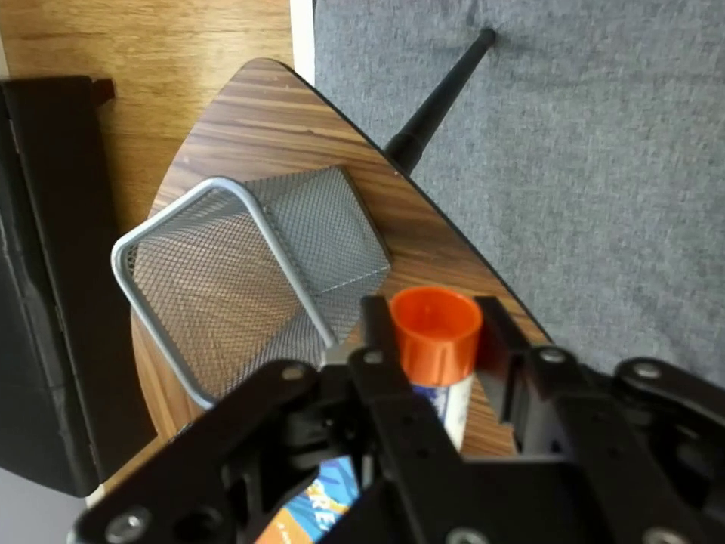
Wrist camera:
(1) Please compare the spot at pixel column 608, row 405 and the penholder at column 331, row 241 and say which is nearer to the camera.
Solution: The spot at pixel column 608, row 405
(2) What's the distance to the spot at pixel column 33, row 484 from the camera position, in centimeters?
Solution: 181.1 cm
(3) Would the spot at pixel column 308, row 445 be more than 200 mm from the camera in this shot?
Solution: No
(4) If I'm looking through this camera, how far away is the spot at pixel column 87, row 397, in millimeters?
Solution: 1523 mm
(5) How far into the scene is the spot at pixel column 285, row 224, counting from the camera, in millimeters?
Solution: 233 mm
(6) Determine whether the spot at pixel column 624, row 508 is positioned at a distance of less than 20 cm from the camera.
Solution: Yes
